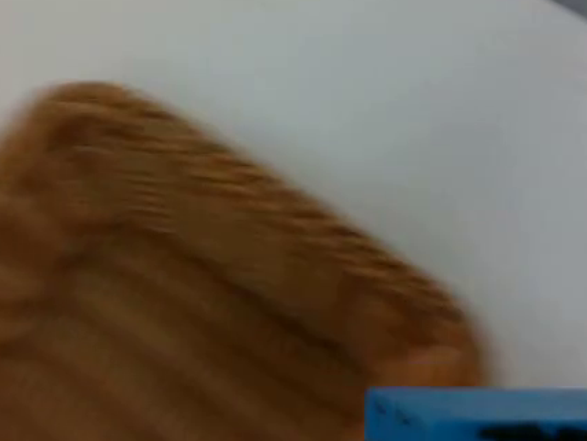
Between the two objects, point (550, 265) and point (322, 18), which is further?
point (322, 18)

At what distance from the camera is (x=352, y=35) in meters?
0.410

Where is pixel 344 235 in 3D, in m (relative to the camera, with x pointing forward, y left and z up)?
(0.301, -0.018, -0.005)

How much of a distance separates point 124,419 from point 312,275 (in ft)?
0.308

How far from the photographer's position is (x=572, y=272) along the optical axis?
373 mm

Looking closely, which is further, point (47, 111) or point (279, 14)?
point (279, 14)

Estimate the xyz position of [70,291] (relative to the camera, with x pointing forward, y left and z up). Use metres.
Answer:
(0.343, 0.092, -0.030)

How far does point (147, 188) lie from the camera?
0.339 metres

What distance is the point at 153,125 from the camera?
0.311m

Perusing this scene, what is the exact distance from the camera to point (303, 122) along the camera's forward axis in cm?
39.1

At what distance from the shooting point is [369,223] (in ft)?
1.229

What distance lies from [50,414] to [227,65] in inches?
7.07

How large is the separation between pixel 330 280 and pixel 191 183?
0.066 m

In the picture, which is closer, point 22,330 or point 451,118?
point 22,330

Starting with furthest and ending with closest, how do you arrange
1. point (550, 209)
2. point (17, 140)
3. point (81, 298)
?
point (550, 209), point (81, 298), point (17, 140)

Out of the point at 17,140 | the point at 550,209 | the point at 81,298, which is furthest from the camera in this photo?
the point at 550,209

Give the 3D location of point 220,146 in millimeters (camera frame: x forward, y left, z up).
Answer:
(307, 27, 27)

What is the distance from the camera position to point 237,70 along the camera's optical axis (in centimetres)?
39.9

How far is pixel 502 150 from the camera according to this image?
39.3 cm

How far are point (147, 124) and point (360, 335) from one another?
0.117 meters

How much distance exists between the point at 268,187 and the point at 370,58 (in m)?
0.128

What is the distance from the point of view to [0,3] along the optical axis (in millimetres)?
403

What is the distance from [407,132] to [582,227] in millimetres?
88
